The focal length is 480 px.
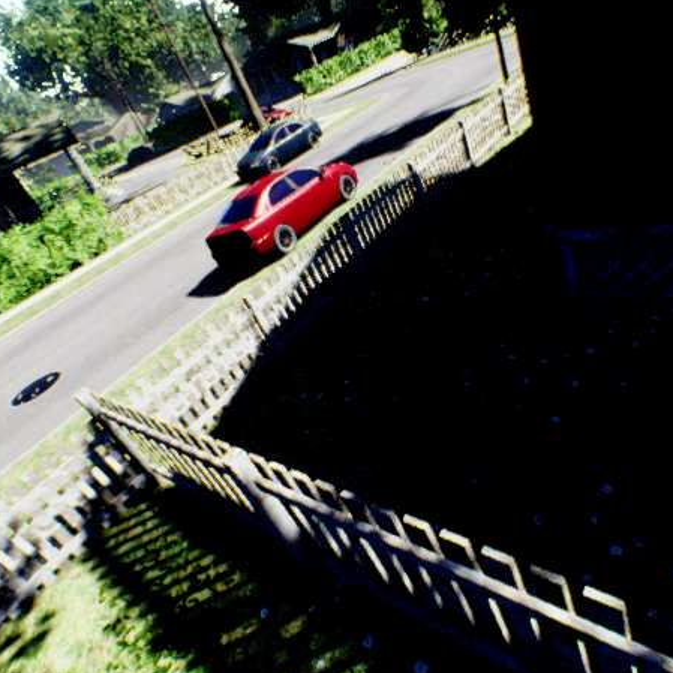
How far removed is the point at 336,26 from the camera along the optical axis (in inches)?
2316

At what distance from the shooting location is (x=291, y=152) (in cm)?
2246

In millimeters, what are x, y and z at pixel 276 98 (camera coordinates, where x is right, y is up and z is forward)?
(-7925, 32297, 64377)

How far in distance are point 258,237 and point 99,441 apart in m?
6.37

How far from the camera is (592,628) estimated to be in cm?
215

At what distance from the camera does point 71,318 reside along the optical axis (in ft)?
49.5

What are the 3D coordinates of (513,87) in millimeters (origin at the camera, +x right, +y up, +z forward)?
(5086, 7147, 13178)

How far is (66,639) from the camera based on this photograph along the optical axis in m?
5.21

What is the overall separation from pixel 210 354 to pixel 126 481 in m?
1.94

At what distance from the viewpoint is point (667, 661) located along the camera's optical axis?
195cm

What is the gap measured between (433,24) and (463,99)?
75.1 feet

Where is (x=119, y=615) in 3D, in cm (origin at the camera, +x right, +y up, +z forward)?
(-216, -278, 507)

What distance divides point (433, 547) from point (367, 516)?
1.59 feet

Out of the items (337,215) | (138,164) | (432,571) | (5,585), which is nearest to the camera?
(432,571)

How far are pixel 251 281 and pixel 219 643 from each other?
26.6 feet

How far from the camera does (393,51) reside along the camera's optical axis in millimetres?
57730

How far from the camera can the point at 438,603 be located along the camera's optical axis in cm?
329

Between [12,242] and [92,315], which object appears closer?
[92,315]

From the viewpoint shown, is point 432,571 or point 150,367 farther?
point 150,367

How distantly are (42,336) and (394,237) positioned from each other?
11.1 meters

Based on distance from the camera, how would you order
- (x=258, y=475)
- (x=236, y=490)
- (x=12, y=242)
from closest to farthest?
(x=258, y=475) < (x=236, y=490) < (x=12, y=242)

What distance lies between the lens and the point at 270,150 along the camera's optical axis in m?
21.6
